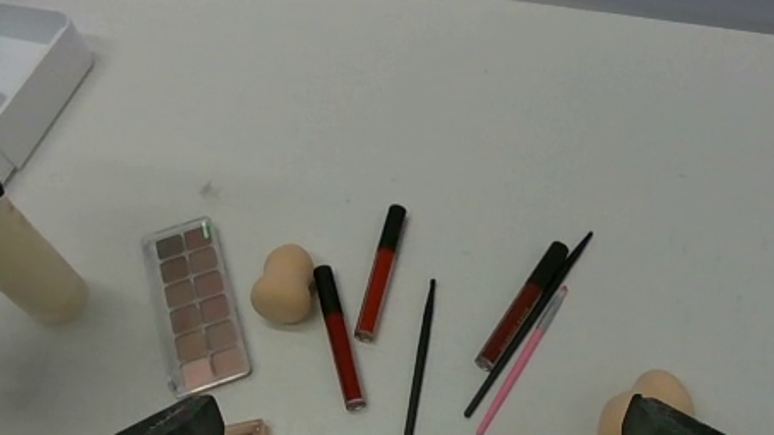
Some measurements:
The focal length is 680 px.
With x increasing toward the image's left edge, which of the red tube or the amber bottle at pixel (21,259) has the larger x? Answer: the amber bottle
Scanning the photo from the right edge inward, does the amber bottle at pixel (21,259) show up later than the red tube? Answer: yes
